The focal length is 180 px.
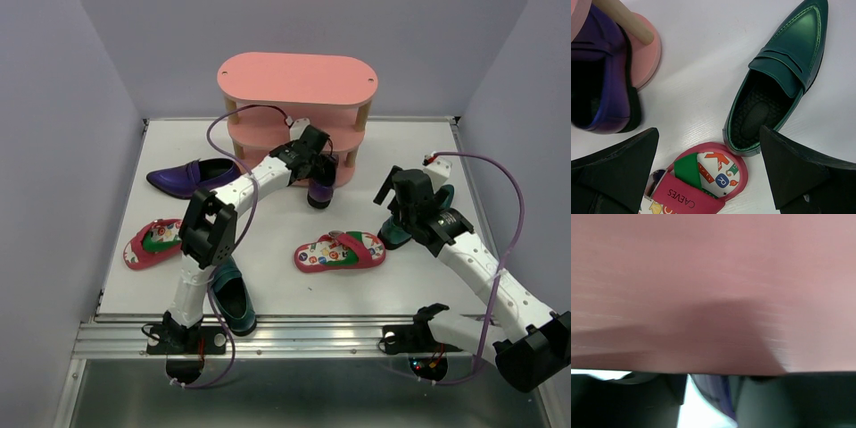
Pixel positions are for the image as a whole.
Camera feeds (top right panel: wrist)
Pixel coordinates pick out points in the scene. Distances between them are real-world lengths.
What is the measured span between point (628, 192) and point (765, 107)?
236 mm

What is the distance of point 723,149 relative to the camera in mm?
302

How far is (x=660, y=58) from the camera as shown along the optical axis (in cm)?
38.0

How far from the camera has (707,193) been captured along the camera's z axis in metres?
0.29

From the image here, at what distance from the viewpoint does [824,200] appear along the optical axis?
0.06m

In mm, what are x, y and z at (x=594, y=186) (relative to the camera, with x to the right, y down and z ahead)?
(-49, 32, 71)

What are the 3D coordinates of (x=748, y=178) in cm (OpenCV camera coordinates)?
(6.2, 12.6, 31.5)

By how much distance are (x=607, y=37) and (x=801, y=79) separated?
0.33 meters

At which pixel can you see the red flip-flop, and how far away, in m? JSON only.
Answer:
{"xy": [704, 178], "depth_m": 0.299}

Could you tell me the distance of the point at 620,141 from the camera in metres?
0.38

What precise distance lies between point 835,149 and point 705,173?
22.2cm

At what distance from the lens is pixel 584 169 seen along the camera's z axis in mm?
67

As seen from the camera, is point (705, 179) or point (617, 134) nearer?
point (705, 179)

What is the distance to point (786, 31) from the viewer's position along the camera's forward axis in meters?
0.28

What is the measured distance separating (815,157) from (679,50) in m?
0.35

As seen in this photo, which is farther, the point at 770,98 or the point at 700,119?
the point at 700,119

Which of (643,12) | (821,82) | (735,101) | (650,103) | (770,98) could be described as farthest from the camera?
(643,12)

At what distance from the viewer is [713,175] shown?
0.972 ft
